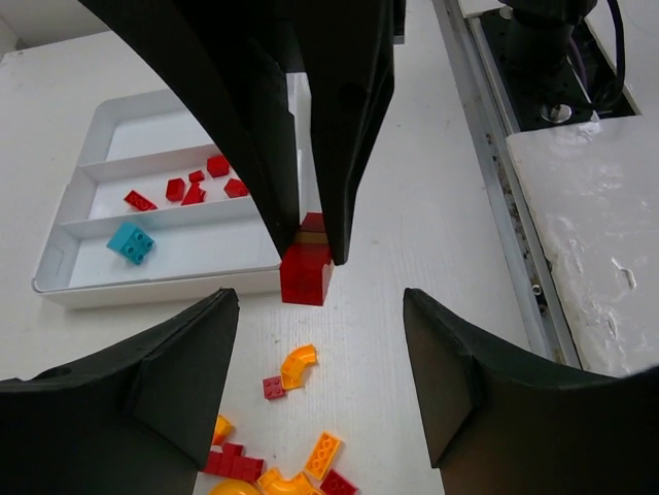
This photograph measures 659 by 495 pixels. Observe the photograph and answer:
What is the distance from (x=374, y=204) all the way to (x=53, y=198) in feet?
1.311

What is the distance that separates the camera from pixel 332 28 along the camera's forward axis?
0.290ft

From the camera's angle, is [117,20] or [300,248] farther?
[300,248]

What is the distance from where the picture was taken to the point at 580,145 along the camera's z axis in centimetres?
39.4

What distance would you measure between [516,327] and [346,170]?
0.880 feet

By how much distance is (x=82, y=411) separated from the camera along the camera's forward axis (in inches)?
2.37

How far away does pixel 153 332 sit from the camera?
0.331 ft

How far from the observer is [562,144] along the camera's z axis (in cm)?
39.8

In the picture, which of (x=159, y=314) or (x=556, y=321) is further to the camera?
(x=159, y=314)

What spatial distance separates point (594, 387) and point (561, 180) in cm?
39.8

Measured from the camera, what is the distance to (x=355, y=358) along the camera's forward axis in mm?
344

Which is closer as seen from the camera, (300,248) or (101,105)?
(300,248)

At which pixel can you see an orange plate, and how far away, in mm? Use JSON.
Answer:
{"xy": [321, 454], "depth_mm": 309}

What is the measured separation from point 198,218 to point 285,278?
30.6 cm

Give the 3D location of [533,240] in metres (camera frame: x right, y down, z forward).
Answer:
(0.183, -0.011, 0.364)

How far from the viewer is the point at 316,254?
0.149 m

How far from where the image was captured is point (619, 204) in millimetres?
360

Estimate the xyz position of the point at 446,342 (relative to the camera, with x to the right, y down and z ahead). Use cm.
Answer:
(2.6, 2.1, 9.2)
